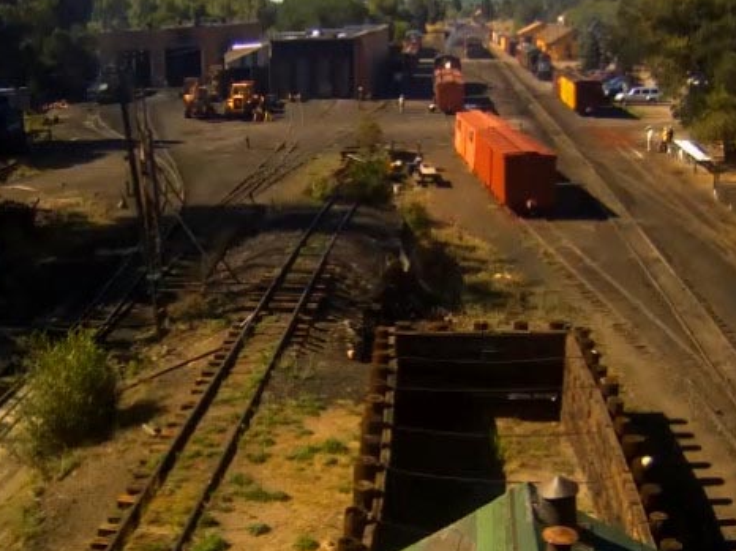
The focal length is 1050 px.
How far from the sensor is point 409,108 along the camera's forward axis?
57938 millimetres

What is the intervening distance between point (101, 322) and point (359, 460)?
34.8 feet

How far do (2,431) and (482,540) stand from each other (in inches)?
487

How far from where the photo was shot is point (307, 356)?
17079 millimetres

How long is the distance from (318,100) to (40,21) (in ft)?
72.1

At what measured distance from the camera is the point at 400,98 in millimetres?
58610

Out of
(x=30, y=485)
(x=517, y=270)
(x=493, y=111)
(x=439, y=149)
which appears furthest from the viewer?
(x=493, y=111)

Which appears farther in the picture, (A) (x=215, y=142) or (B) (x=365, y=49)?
(B) (x=365, y=49)

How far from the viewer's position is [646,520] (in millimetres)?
9222

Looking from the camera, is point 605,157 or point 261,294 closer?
point 261,294

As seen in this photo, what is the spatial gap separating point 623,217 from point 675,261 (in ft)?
16.8

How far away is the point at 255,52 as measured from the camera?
210 ft

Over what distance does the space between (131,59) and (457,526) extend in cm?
1766

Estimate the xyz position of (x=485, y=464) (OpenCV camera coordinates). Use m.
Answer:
(1.60, 2.58, 14.29)

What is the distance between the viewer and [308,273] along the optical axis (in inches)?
847

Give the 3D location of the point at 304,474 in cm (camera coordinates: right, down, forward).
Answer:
(-77, 241, 1267)

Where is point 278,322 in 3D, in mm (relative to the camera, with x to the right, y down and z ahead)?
(-1581, 840, 18620)

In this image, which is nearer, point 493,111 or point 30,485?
point 30,485

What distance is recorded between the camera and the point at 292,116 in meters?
53.9

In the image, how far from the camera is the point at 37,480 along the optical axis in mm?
13381

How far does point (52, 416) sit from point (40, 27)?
2372 inches

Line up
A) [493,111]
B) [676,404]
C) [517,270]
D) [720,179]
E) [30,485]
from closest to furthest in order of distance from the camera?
[30,485], [676,404], [517,270], [720,179], [493,111]

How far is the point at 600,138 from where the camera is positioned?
4605 cm
